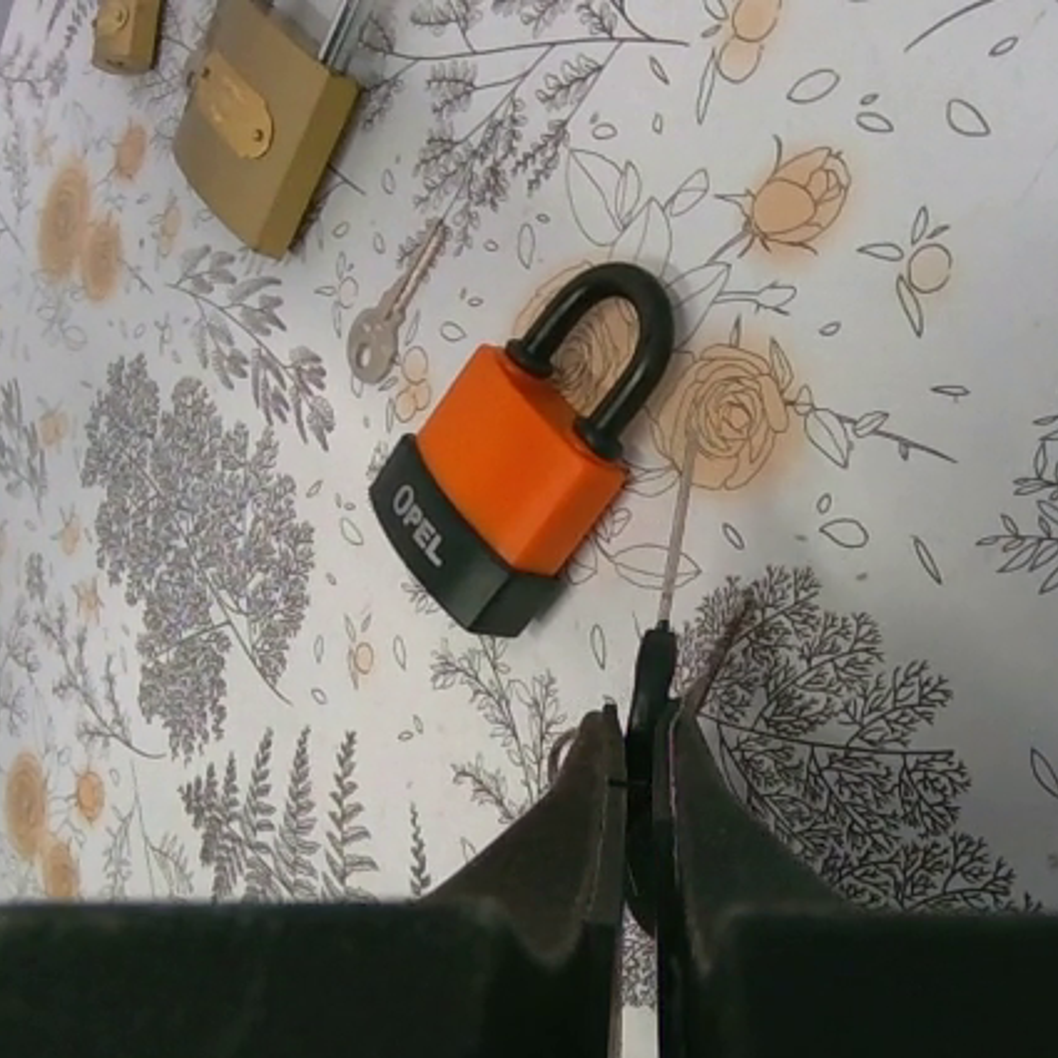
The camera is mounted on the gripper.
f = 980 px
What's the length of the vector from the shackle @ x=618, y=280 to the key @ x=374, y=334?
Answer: 3.4in
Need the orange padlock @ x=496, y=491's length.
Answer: 2.9in
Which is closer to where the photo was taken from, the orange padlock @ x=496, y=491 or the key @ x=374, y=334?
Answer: The orange padlock
